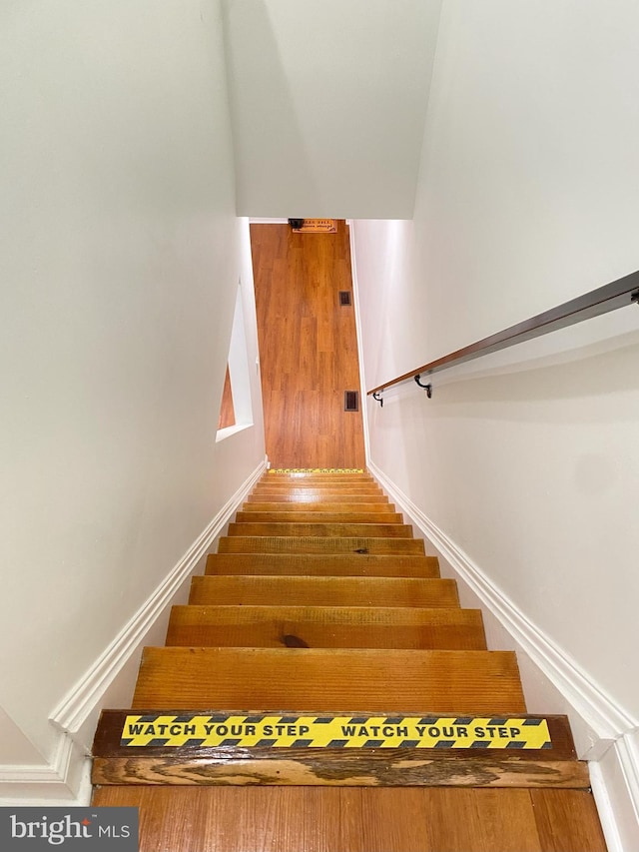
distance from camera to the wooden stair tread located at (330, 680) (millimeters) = 1038
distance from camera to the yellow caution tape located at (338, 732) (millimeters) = 876
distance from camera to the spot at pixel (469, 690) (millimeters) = 1046
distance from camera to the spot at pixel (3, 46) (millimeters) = 637
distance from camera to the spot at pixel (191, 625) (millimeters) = 1258
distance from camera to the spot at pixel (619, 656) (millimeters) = 810
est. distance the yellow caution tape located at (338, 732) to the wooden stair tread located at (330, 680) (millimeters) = 163
